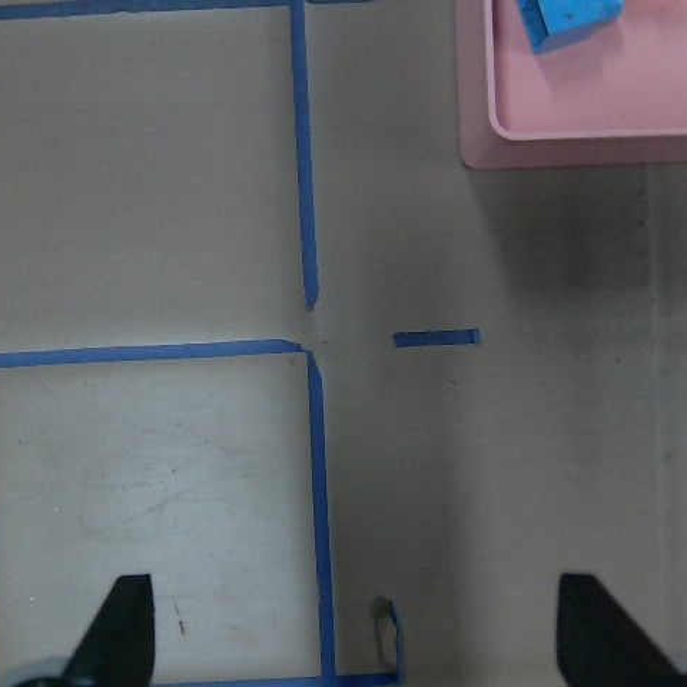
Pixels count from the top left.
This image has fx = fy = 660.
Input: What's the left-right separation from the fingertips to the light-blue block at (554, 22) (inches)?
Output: right 6 inches
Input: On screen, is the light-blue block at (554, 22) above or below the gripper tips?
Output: above
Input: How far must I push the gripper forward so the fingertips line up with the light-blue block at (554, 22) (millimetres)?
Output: 292 millimetres
